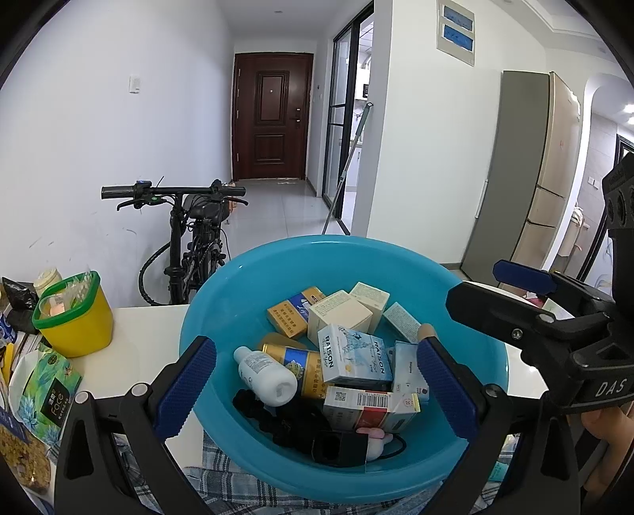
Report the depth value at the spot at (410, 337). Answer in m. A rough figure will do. 0.30 m
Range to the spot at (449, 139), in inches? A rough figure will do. 49 in
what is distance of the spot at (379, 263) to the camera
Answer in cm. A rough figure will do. 36 cm
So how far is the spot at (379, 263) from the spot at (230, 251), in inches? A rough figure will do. 72 in
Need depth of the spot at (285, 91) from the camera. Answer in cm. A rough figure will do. 304 cm
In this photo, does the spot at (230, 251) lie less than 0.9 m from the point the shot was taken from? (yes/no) no
